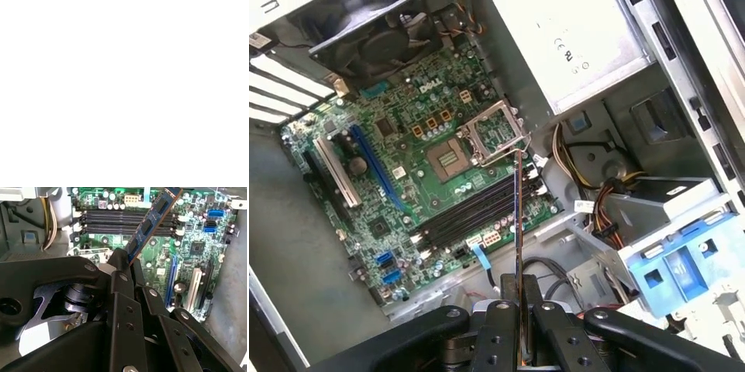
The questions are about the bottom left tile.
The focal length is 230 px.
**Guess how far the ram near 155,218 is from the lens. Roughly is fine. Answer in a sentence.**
I'd say 14 cm.

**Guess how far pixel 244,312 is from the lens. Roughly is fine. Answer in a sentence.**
I'd say 33 cm.

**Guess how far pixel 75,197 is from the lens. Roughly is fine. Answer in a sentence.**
I'd say 32 cm.

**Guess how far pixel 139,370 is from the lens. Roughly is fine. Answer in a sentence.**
I'd say 7 cm.

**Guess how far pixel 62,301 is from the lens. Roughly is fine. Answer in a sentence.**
I'd say 11 cm.

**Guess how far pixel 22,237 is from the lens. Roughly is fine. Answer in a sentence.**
I'd say 36 cm.

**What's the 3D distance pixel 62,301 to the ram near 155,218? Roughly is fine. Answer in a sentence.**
I'd say 8 cm.

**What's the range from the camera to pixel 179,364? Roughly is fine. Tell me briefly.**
8 cm.

